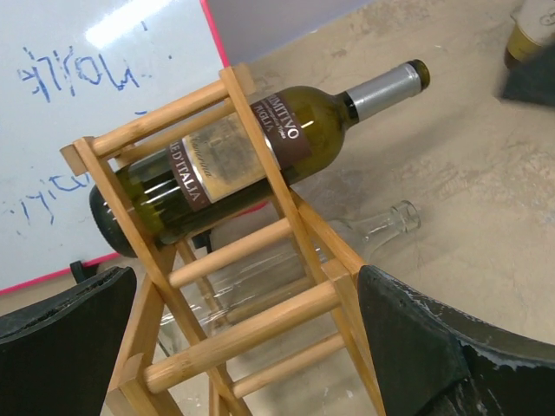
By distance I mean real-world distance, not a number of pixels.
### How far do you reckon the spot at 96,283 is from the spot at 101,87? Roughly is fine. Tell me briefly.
approx 0.31 meters

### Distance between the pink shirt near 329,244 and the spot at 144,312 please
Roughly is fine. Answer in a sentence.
This image doesn't seem to have a pink shirt in it.

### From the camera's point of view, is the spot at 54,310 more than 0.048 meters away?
yes

